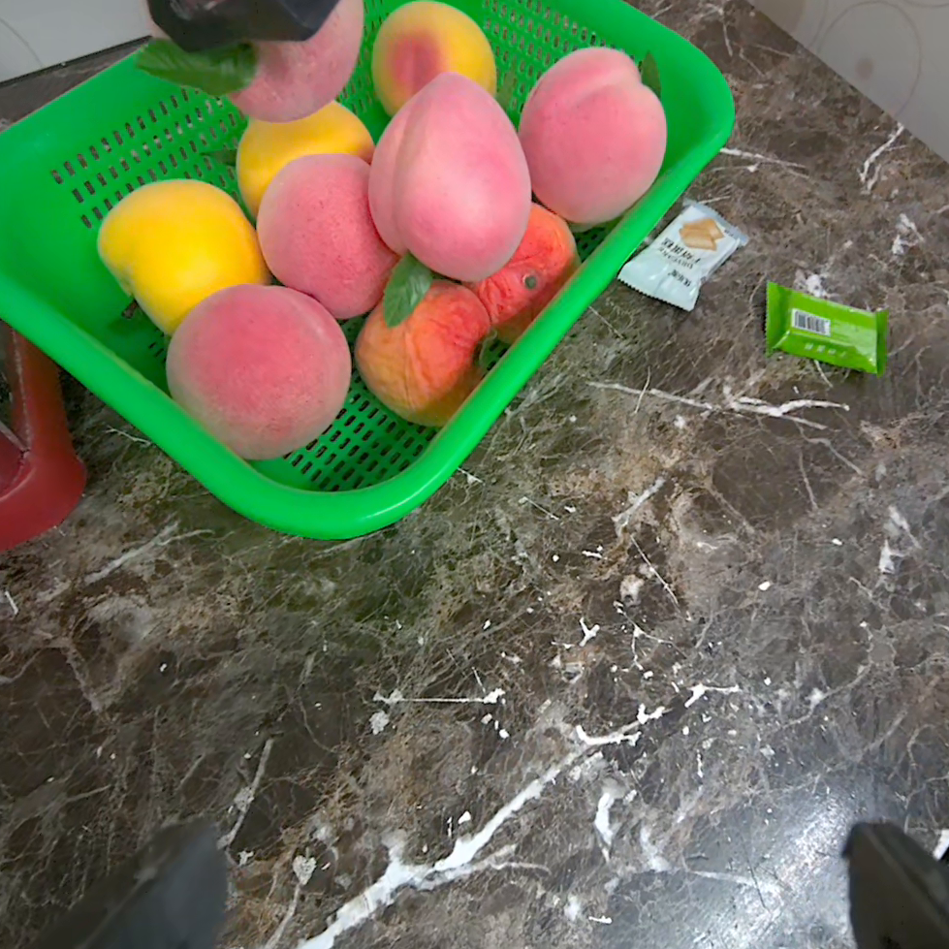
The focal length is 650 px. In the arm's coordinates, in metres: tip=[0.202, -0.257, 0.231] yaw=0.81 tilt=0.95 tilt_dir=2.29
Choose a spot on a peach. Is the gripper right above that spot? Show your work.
Peach: at (261, 347)
Spot straight below the gripper: (466, 843)
Offset right in the image ≈ -0.102 m
Offset up in the image ≈ 0.184 m
Image right, in the arm's axes = (cos(yaw), sin(yaw)) = (cos(0.81), sin(0.81)) = (0.689, 0.724)
Image up, in the arm's axes = (-sin(yaw), cos(yaw)) = (-0.724, 0.689)
Move = offset right × image right + offset up × image up = -0.102 × (0.689, 0.724) + 0.184 × (-0.724, 0.689) = (-0.203, 0.053) m
Goal = tip + move = (0.202, -0.257) + (-0.203, 0.053) = (-0.001, -0.204) m
Length of the move = √((-0.203)² + 0.053²) = 0.210 m
Lined up (within 0.02 m)? 0.210 ≥ 0.02, so no
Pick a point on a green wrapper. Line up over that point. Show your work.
Green wrapper: at (823, 331)
Spot straight below the gripper: (466, 843)
Offset right in the image ≈ 0.223 m
Offset up in the image ≈ 0.282 m
Image right, in the arm's axes = (cos(yaw), sin(yaw)) = (cos(0.81), sin(0.81)) = (0.689, 0.724)
Image up, in the arm's axes = (-sin(yaw), cos(yaw)) = (-0.724, 0.689)
Move = offset right × image right + offset up × image up = 0.223 × (0.689, 0.724) + 0.282 × (-0.724, 0.689) = (-0.051, 0.356) m
Goal = tip + move = (0.202, -0.257) + (-0.051, 0.356) = (0.151, 0.099) m
Length of the move = √((-0.051)² + 0.356²) = 0.360 m
Lined up before moving (within 0.02 m)? 0.360 ≥ 0.02, so no
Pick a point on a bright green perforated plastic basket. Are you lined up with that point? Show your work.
Bright green perforated plastic basket: at (132, 129)
Spot straight below the gripper: (466, 843)
Offset right in the image ≈ -0.190 m
Offset up in the image ≈ 0.312 m
Image right, in the arm's axes = (cos(yaw), sin(yaw)) = (cos(0.81), sin(0.81)) = (0.689, 0.724)
Image up, in the arm's axes = (-sin(yaw), cos(yaw)) = (-0.724, 0.689)
Move = offset right × image right + offset up × image up = -0.190 × (0.689, 0.724) + 0.312 × (-0.724, 0.689) = (-0.357, 0.077) m
Goal = tip + move = (0.202, -0.257) + (-0.357, 0.077) = (-0.155, -0.180) m
Length of the move = √((-0.357)² + 0.077²) = 0.365 m
Lined up (within 0.02 m)? 0.365 ≥ 0.02, so no
